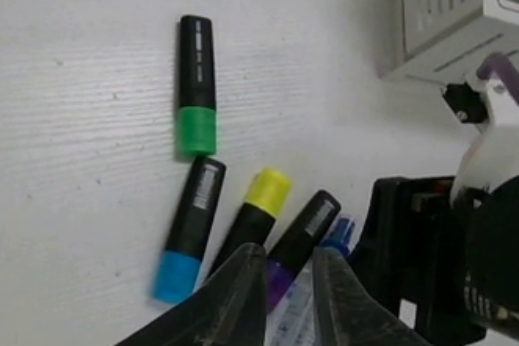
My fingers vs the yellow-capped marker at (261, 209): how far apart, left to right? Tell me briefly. Best guess: 1.2 inches left.
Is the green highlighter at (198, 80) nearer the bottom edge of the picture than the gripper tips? No.
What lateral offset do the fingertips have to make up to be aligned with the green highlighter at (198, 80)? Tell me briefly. 2.9 inches left, approximately.
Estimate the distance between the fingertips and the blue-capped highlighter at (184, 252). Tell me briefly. Roughly 10.9 inches.
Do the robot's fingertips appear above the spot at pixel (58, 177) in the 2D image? No.
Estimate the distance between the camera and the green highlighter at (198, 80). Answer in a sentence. The depth is 17.2 inches.
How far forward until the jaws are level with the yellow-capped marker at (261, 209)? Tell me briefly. Still 7.4 inches.
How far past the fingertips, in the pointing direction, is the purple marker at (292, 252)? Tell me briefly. Approximately 6.5 inches.
